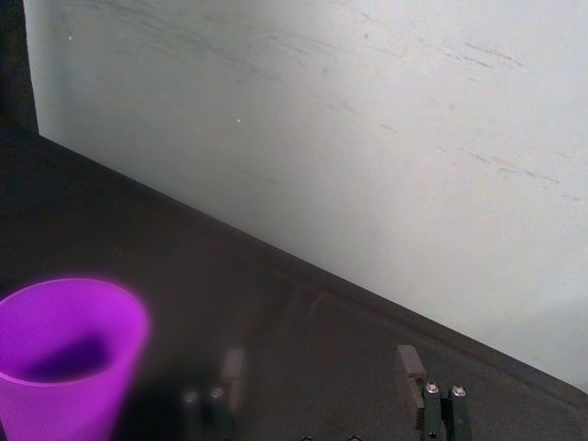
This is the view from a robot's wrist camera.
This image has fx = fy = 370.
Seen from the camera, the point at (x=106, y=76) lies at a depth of 76.6 centimetres.
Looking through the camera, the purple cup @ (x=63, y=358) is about 21.8 centimetres away.
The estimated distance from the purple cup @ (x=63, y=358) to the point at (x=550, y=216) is 67.4 centimetres.
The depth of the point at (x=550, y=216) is 59.7 centimetres.
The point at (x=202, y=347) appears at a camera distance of 28.3 centimetres.
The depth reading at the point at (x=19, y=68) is 70.4 centimetres.
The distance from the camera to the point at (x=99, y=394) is 16.2 centimetres.
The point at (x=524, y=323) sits 67.5 centimetres from the camera.
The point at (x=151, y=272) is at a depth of 33.6 centimetres.
